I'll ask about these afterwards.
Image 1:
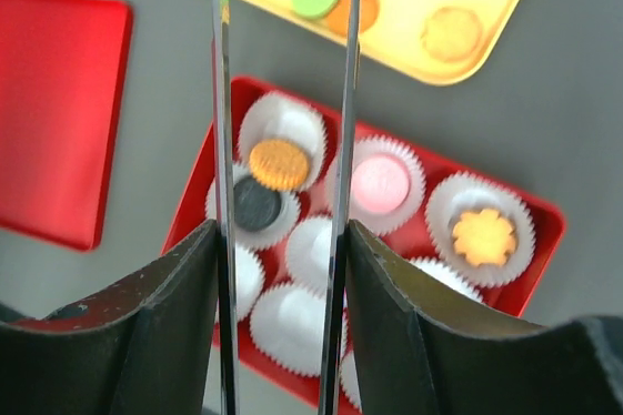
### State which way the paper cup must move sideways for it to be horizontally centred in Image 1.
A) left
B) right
A)

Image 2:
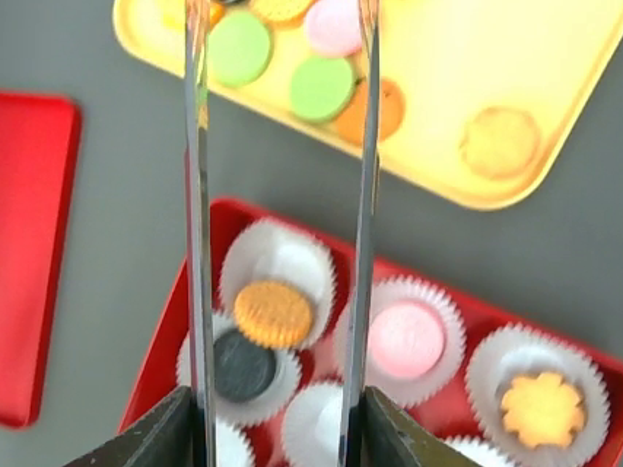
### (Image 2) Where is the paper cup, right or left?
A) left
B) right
B)

